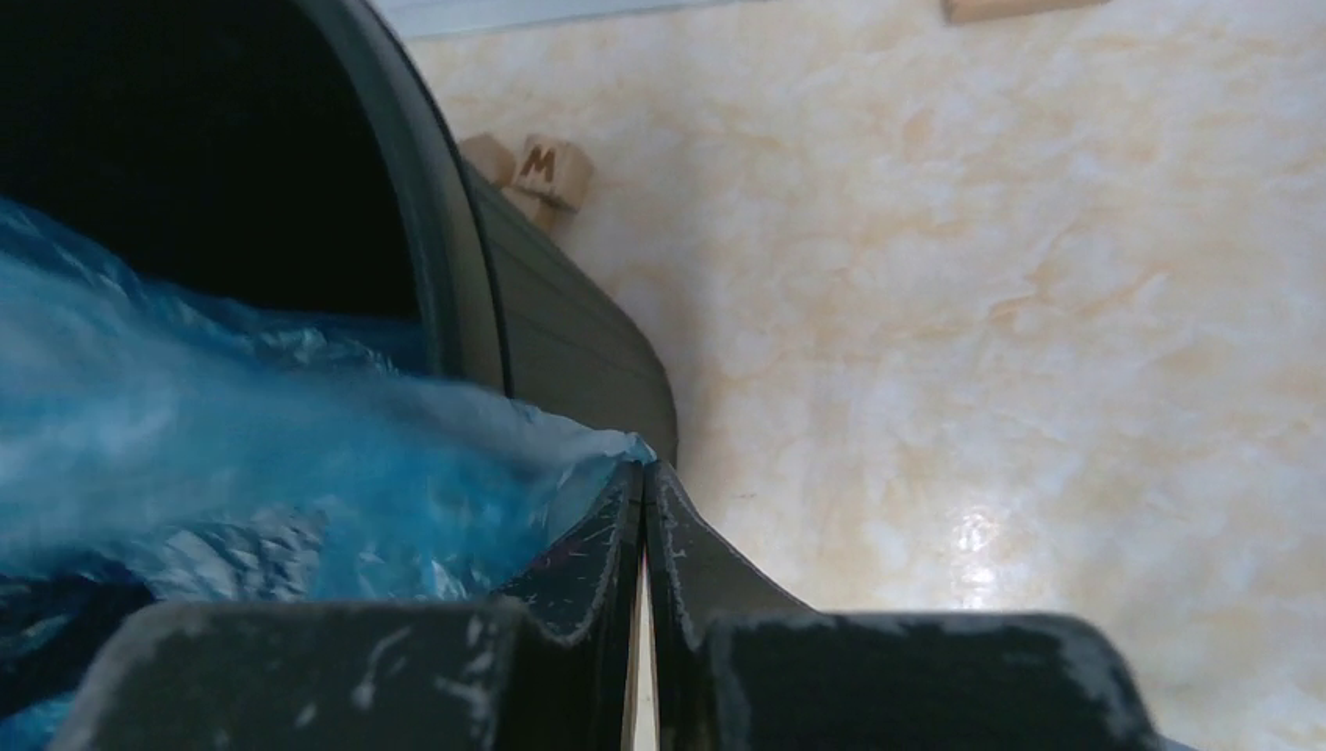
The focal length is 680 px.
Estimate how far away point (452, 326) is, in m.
0.134
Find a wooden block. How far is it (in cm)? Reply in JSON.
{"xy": [554, 172], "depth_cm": 35.6}
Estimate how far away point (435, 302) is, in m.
0.135
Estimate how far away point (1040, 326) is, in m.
0.326
